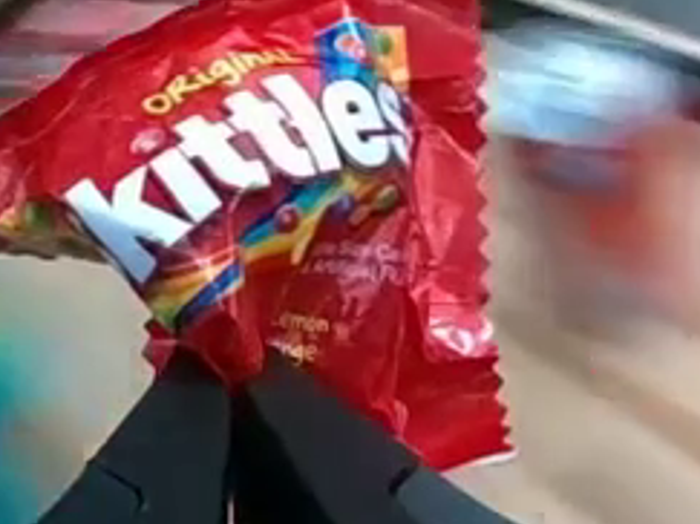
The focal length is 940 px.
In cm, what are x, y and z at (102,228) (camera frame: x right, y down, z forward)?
(-2.6, -0.3, 9.5)

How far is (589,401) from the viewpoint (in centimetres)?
40.8

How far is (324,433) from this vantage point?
0.08m

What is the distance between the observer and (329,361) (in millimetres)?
110

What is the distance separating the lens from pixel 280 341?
107 millimetres

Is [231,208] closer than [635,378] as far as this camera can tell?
Yes

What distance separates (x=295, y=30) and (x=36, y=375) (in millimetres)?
424

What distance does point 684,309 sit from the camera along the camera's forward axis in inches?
16.57

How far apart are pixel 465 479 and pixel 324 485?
339mm

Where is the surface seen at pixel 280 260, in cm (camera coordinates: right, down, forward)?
(-0.8, 0.0, 10.4)

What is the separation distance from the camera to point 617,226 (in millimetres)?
360

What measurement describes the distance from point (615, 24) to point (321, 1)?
43.0 cm

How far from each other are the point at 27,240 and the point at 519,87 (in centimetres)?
27.2

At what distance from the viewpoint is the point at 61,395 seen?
0.48 m

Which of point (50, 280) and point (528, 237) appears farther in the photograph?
point (50, 280)

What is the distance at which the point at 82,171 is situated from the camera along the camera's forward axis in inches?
3.79

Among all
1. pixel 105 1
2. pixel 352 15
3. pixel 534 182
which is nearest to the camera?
pixel 352 15
